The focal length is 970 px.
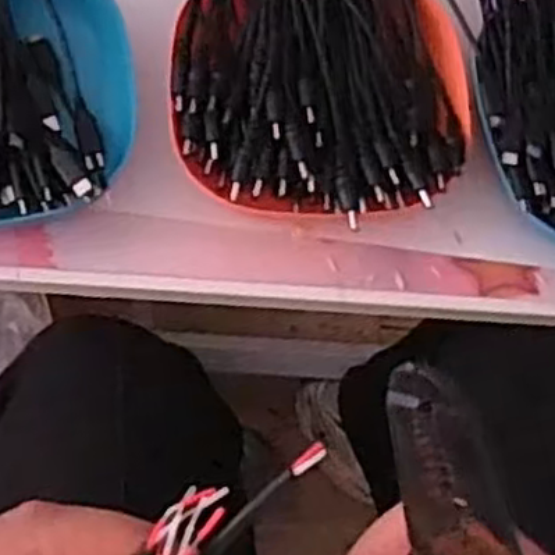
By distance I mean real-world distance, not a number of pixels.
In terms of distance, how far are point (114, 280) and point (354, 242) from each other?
0.11 meters

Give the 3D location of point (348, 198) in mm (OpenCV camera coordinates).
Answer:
(31, -35, 423)

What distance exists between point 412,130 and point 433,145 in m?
0.01

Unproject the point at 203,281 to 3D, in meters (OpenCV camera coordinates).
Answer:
(-0.034, 0.001, 0.446)

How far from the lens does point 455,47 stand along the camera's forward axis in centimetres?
46.0

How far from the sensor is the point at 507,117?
443 millimetres

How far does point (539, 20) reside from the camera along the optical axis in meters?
0.46

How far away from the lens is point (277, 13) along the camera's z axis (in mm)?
447

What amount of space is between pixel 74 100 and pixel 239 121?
8.6 cm

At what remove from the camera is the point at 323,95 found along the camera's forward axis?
0.44 m

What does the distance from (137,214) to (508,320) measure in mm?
178

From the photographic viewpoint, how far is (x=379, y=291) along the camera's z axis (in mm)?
443

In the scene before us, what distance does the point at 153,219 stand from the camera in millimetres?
456

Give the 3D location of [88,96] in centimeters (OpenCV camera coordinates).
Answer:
(-9.1, -8.8, 46.3)

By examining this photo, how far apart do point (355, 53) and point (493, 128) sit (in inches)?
2.93

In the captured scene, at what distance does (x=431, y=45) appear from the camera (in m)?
0.46

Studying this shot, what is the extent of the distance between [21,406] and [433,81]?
0.24 metres

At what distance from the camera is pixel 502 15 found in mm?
463
